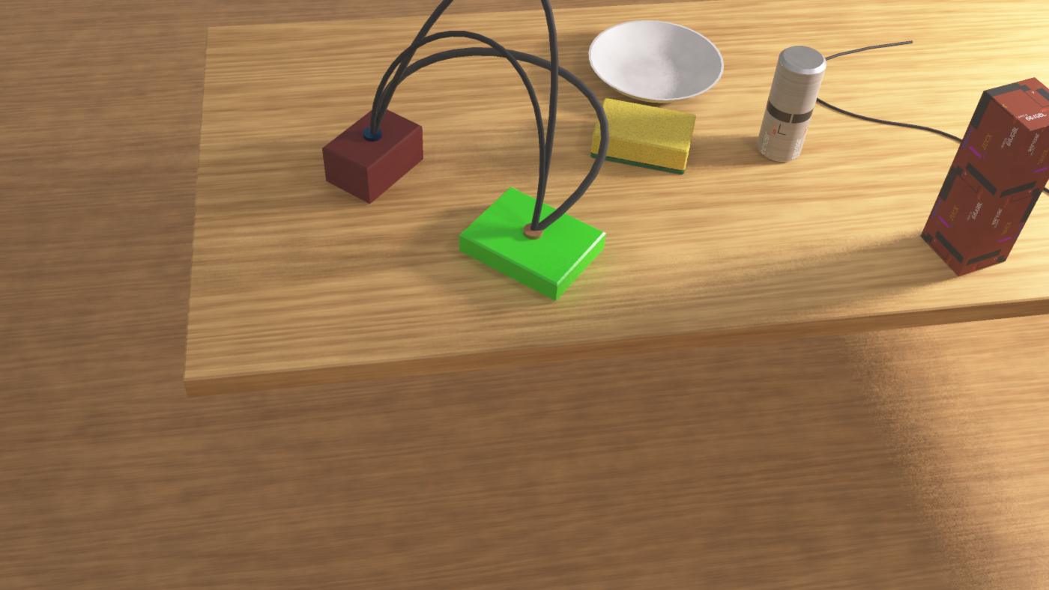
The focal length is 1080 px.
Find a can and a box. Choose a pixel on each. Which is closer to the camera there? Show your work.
Can: pixel (790, 102), depth ≈ 122.8 cm
Box: pixel (993, 178), depth ≈ 109.0 cm
Comparison: 109.0 < 122.8
Closer to the camera: box
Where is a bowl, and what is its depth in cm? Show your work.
Position in the image: (655, 61)
Edge pixels: (589, 57), (723, 66)
Apparent span = sqrt((723 - 589)^2 + (66 - 57)^2) = 134 px
Real span ≈ 17.1 cm
Distance from the camera = focal length * real span / apparent span = 1080 * 17.1 / 134 = 137.8 cm
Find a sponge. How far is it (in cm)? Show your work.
Position in the image: (646, 136)
Edge pixels: (608, 129), (690, 145)
Apparent span = sqrt((690 - 608)^2 + (145 - 129)^2) = 84 px
Real span ≈ 9.6 cm
Distance from the camera = focal length * real span / apparent span = 1080 * 9.6 / 84 = 123.4 cm
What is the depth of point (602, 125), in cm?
114.1
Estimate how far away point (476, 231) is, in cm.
115.6
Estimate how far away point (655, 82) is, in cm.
138.6
